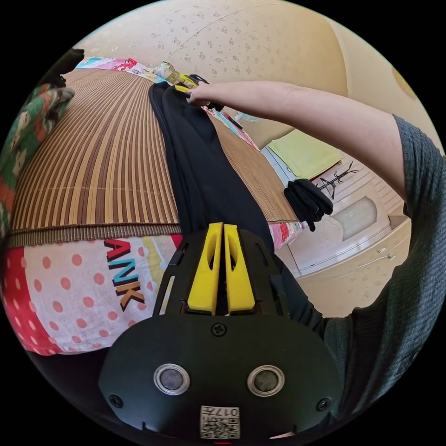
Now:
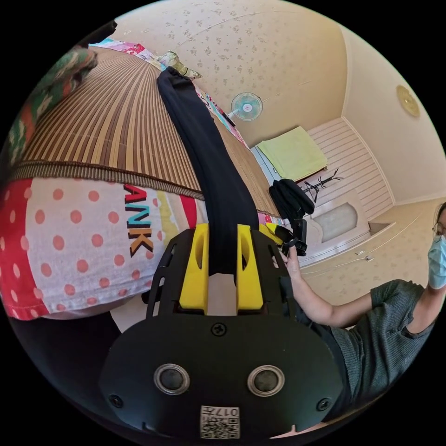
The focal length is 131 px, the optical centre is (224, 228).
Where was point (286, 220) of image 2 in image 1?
[305, 222]
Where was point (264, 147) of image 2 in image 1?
[275, 146]
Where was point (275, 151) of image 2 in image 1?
[286, 149]
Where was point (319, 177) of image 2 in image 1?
[334, 172]
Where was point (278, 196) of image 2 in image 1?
[294, 198]
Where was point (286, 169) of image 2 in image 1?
[300, 167]
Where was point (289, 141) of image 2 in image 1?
[300, 137]
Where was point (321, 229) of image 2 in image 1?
[341, 227]
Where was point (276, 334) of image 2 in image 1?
on the gripper
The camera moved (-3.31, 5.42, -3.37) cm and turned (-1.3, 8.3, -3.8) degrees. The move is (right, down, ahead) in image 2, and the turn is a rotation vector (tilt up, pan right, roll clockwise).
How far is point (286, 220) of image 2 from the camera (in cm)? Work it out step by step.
Match in image 1: (305, 222)
Lens distortion: too large to triangulate
Depth ≈ 142.6 cm
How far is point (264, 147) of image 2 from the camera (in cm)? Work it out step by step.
Match in image 1: (275, 146)
Lens distortion: too large to triangulate
Depth ≈ 256.8 cm
